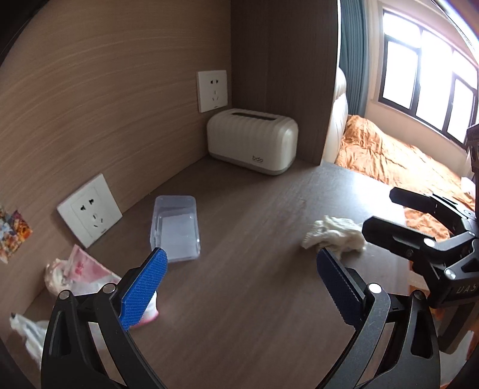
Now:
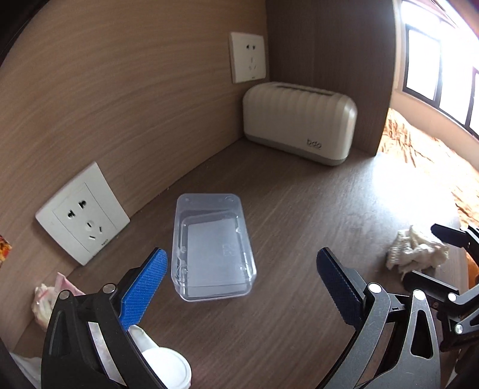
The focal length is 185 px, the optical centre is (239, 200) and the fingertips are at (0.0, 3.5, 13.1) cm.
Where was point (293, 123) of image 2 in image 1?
[241, 144]
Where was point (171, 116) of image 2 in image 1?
[153, 141]
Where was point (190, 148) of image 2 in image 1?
[166, 164]
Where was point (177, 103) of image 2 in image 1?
[157, 131]
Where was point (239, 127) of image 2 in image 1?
[204, 146]
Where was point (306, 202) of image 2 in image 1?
[246, 202]
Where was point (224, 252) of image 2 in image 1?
[185, 234]
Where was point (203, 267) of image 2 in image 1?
[171, 244]
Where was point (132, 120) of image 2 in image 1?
[126, 145]
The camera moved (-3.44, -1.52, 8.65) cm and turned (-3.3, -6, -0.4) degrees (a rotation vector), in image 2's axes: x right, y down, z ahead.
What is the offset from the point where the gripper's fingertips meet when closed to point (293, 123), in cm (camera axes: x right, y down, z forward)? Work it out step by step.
Match in image 1: (241, 144)
Lens distortion: too large to triangulate
Depth ≈ 22.7 cm
Right of the camera ≈ 7.3 cm
Down from the camera ≈ -10.3 cm
Offset = (right, down, depth) - fingertips = (7.3, -10.3, 22.7) - (0.0, 3.5, 13.1) = (7.3, -13.8, 9.6) cm
Between the fingers? no
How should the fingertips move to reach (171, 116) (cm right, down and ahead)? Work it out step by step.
Match in image 1: (153, 141)
Lens distortion: too large to triangulate
Depth ≈ 18.7 cm
Right of the camera ≈ -7.8 cm
Down from the camera ≈ -9.7 cm
Offset = (right, down, depth) - fingertips = (-7.8, -9.7, 18.7) - (0.0, 3.5, 13.1) = (-7.8, -13.2, 5.6) cm
Between the fingers? no
